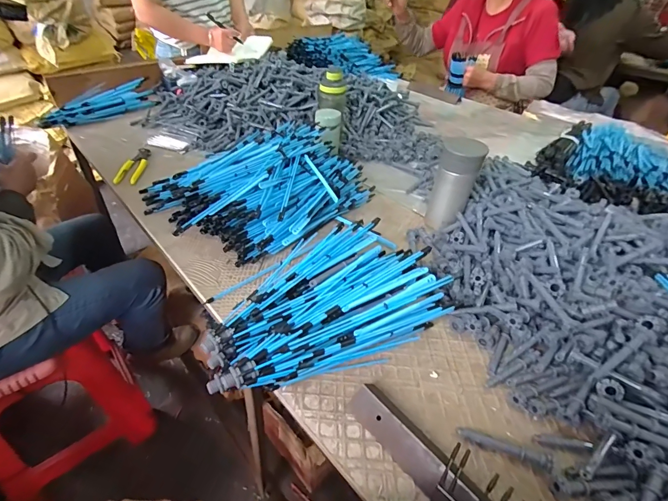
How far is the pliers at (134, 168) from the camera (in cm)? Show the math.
Opposite edges: (143, 147), (118, 184)
True size across the view ≈ 10.9 cm
Apparent size = √((143 − 118)² + (184 − 147)²) = 45 px
Focal length ≈ 360 px
Depth = focal length × true size ÷ apparent size = 360 × 10.9 ÷ 45 = 87.2 cm
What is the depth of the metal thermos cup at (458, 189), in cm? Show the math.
Opposite edges: (467, 137), (443, 228)
True size across the view ≈ 17.9 cm
Apparent size = √((467 − 443)² + (228 − 137)²) = 94 px
Depth = focal length × true size ÷ apparent size = 360 × 17.9 ÷ 94 = 68.6 cm
